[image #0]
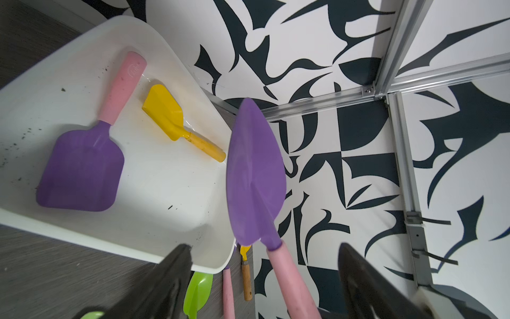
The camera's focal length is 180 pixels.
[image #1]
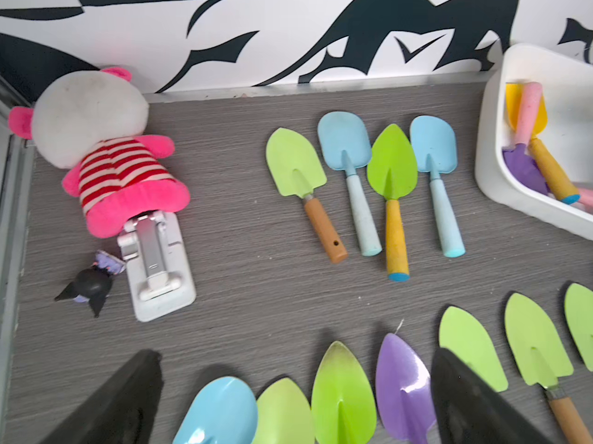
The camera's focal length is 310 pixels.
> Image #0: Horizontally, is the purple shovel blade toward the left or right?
left
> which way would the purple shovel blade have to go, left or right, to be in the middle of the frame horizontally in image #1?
left
